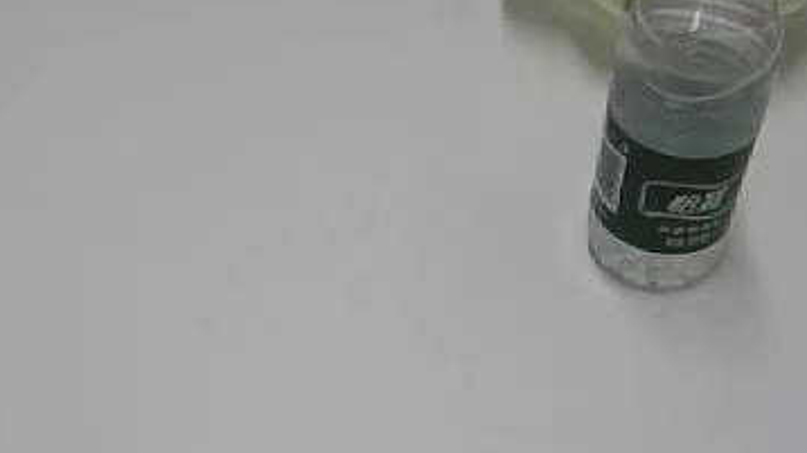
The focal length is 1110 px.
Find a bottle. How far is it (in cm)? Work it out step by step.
Pixel: (697, 52)
Endpoints: (619, 52), (770, 88)
Span in pixels = √((770 - 619)² + (88 - 52)²) = 155 px
Real span ≈ 5.4 cm
Distance from the camera = focal length × real span / span in pixels = 1110 × 5.4 / 155 = 38.7 cm
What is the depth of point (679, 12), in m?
0.372
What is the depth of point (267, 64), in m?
0.547
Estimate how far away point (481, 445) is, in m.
0.402
